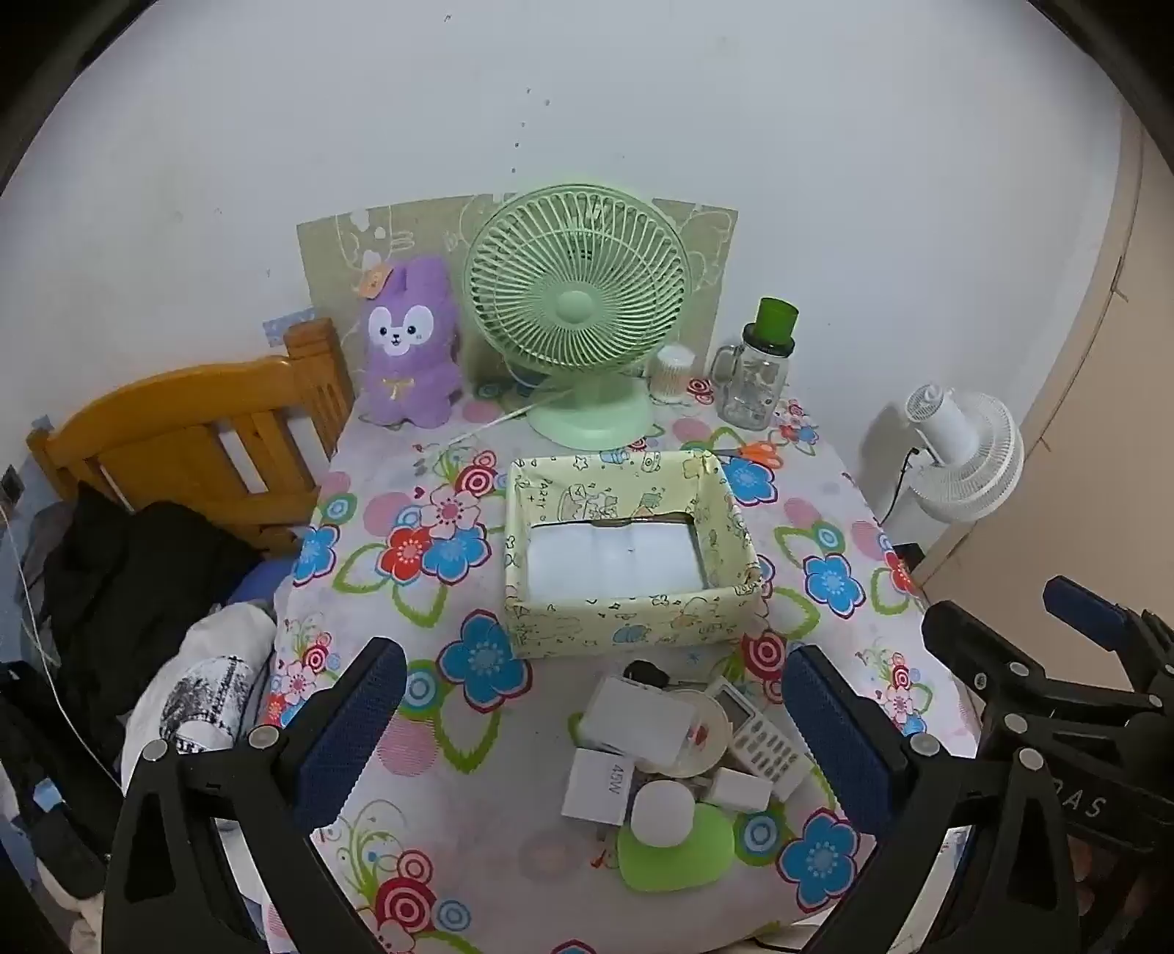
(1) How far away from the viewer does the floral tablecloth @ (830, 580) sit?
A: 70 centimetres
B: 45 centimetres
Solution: B
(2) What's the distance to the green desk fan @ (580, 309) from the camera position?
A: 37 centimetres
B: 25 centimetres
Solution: A
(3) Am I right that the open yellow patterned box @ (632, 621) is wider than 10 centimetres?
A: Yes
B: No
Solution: A
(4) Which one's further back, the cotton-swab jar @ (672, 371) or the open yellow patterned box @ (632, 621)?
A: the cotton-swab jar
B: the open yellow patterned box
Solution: A
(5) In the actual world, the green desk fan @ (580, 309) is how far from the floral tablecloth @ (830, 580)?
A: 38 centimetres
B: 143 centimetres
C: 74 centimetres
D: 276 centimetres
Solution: A
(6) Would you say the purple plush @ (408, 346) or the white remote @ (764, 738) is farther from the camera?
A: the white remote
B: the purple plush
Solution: B
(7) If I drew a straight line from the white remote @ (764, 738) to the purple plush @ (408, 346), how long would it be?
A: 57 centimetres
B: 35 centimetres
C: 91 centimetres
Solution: A
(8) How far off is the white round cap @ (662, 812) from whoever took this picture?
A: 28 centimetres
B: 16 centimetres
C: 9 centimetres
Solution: A
